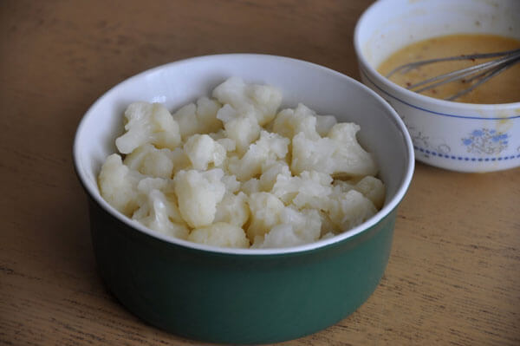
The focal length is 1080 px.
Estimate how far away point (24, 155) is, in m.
0.73
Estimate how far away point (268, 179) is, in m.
0.62
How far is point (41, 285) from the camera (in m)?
0.63
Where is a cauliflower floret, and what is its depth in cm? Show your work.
Pixel: (333, 153)
Opposite edges: (292, 151), (371, 156)
Size in pixels = √((371 - 292)² + (156 - 151)²) = 79 px
Physical size ≈ 4.7 cm
Distance = focal length × physical size / size in pixels = 1080 × 4.7 / 79 = 64.3 cm
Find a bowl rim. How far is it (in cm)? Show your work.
Pixel: (249, 251)
Opposite edges: (74, 165), (412, 170)
Size in pixels = √((412 - 74)² + (170 - 165)²) = 338 px
Physical size ≈ 18.0 cm
Distance = focal length × physical size / size in pixels = 1080 × 18.0 / 338 = 57.5 cm
